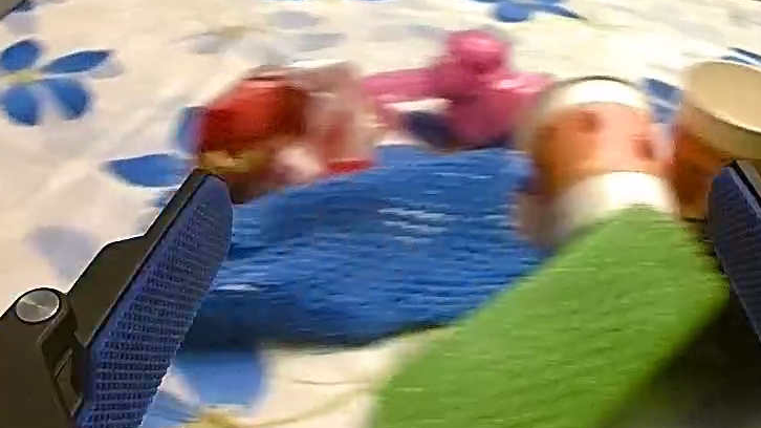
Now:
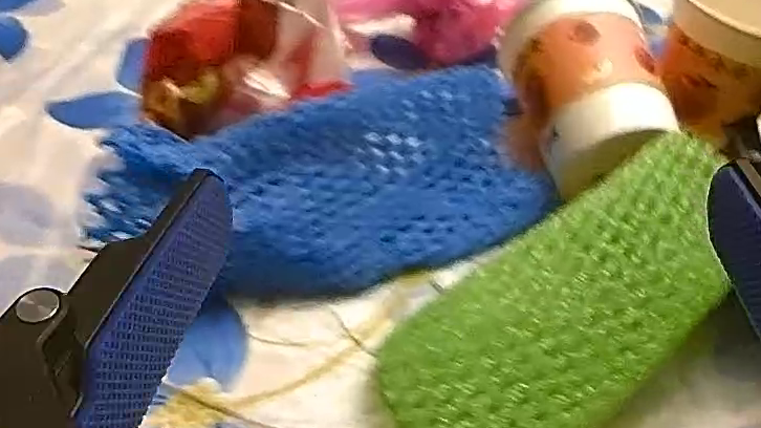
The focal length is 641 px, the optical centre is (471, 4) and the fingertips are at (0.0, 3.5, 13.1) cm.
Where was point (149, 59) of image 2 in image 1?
[200, 131]
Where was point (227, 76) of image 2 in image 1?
[268, 151]
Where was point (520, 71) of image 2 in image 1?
[534, 154]
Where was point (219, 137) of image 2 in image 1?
[257, 204]
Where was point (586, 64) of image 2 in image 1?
[589, 152]
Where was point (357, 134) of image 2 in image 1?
[379, 207]
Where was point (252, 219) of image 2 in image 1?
[277, 275]
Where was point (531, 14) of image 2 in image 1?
[546, 102]
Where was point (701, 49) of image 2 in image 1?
[699, 140]
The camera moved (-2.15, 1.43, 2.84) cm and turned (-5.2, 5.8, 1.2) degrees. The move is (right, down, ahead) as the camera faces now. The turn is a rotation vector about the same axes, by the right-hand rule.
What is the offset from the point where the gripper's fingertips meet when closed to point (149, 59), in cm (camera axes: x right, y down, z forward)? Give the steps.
In image 1: (200, 131)
Lens distortion: too large to triangulate
Estimated depth ~ 21.5 cm
Right of the camera ~ -11.9 cm
Down from the camera ~ 2.0 cm
Offset = (right, down, depth) - fingertips = (-11.9, 2.0, 21.5) - (0.0, 3.5, 13.1) = (-11.9, -1.5, 8.4) cm
Would closing now pinch that exact spot? no
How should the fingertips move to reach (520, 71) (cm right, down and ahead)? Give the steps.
In image 1: (534, 154)
Lens distortion: small
With the camera's turn undone = (534, 154) rotated by (5.2, -5.8, -1.2) degrees = (471, 92)
Disparity in x = 471 - 520 = -49 px
Pixels from centre = 471 - 471 = 0 px
Depth = (focal length * move right - pixels from centre * move ahead) / disparity = (641 * (-2.15) - 0 * 2.84) / (-49) = (-1378.15 - 0) / (-49) = -1378.15 / (-49) = 28.1 cm
Right of the camera = (x - centre x) * depth / focal length = (520 - 471) * 28.1 / 641 = 2.1 cm
Down from the camera = (y - centre y) * depth / focal length = (71 - 4) * 28.1 / 641 = 2.9 cm
Offset = (right, down, depth) - fingertips = (2.1, 2.9, 28.1) - (0.0, 3.5, 13.1) = (2.1, -0.6, 15.0) cm
Would closing now pinch that exact spot? no
